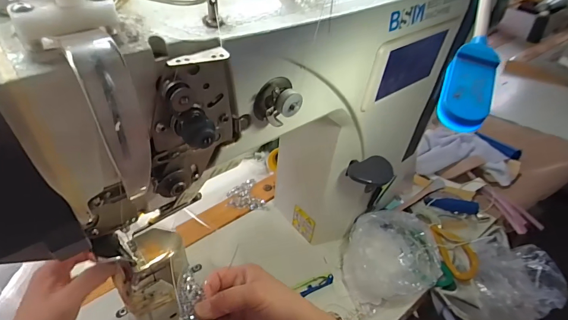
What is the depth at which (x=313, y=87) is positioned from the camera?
320mm

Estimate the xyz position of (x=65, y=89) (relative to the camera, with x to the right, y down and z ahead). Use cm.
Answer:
(-12.1, -3.9, 19.5)

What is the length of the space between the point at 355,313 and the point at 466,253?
0.717 ft

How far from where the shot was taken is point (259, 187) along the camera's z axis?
0.688 m

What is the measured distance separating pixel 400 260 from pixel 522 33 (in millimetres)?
1402

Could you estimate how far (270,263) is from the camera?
2.013ft

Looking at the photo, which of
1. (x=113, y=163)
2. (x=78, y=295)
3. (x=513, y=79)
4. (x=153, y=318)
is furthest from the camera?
(x=513, y=79)

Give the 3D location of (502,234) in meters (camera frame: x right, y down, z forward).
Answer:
(0.393, 0.134, 0.629)

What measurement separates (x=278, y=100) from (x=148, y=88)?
0.103 meters

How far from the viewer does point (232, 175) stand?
0.747 m

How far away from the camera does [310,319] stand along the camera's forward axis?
350 mm

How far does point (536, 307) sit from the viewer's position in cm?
52.3

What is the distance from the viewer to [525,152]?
0.814 metres

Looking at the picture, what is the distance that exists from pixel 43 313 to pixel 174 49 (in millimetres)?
263

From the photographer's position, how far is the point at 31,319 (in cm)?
30.4

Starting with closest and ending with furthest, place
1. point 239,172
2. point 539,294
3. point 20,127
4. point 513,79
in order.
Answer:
point 20,127 → point 539,294 → point 239,172 → point 513,79

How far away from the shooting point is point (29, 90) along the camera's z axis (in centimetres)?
18.3

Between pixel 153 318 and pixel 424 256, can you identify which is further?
pixel 424 256

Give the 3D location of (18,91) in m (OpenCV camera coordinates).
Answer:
(-0.136, -0.035, 0.179)

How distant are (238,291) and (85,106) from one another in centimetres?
21.9

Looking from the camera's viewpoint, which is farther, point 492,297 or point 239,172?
point 239,172

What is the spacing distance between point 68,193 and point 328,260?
43.4 cm

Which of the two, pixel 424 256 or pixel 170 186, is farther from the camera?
pixel 424 256
